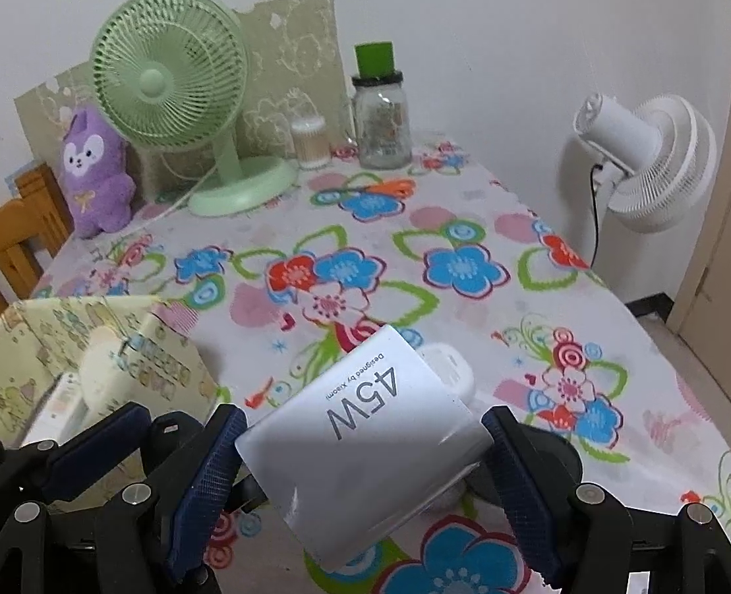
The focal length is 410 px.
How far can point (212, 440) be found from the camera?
9.4 cm

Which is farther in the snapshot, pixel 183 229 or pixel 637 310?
pixel 637 310

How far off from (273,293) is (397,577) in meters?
0.27

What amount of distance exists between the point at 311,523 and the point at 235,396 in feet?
0.72

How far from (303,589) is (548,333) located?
10.03 inches

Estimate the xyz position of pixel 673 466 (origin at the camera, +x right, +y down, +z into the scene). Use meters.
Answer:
(0.204, 0.110, 0.194)

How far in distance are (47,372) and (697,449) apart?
1.780ft

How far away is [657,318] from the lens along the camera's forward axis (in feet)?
3.95

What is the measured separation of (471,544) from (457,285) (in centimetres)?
22.6

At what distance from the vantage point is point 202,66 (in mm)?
374

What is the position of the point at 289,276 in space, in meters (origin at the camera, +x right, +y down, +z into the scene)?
(-0.076, -0.021, 0.403)

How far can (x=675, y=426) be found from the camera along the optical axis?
21.6 centimetres

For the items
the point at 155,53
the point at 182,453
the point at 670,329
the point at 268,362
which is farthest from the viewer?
the point at 670,329

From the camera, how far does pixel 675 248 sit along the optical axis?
3.338 ft

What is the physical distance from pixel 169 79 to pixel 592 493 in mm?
496

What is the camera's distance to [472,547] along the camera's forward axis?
189 mm

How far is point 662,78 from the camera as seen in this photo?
0.66 m

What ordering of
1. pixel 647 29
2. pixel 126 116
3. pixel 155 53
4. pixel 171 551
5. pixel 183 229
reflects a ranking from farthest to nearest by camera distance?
1. pixel 647 29
2. pixel 183 229
3. pixel 126 116
4. pixel 155 53
5. pixel 171 551

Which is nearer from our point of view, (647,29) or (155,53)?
(155,53)

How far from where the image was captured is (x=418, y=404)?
3.96 inches

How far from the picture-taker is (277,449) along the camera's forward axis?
3.91 inches

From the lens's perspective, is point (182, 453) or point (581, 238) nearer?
point (182, 453)

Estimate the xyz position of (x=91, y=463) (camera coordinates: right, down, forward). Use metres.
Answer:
(-0.096, 0.057, 0.109)
